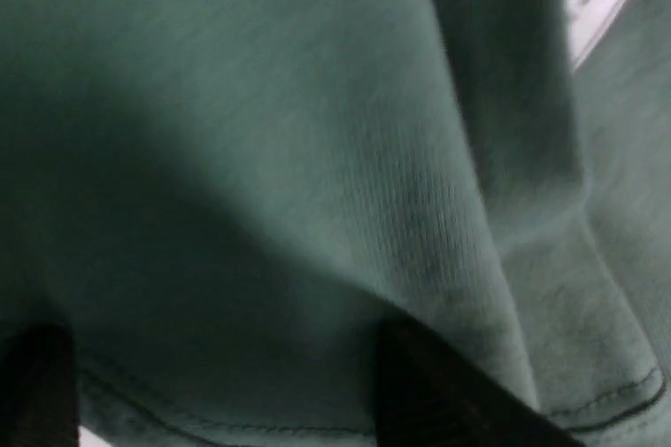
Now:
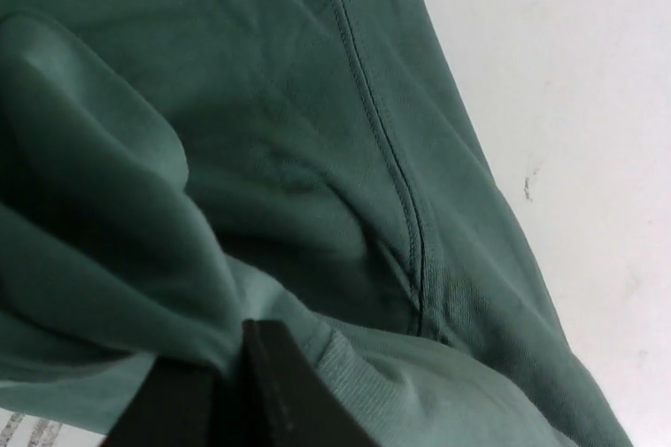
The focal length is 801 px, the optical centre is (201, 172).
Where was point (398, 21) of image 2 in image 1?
out of view
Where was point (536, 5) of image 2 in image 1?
out of view
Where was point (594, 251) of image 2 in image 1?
out of view
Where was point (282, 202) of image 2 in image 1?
out of view
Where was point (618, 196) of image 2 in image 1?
out of view
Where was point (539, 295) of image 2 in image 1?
out of view
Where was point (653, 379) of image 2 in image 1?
out of view
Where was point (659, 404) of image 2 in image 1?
out of view
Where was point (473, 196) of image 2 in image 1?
out of view
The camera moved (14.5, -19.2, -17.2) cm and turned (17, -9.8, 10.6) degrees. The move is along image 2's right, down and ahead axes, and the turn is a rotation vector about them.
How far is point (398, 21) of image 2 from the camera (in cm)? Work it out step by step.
In image 1: out of view, so can't triangulate
Depth ≈ 29.7 cm
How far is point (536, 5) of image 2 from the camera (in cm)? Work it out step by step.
In image 1: out of view, so can't triangulate
Depth ≈ 30.8 cm
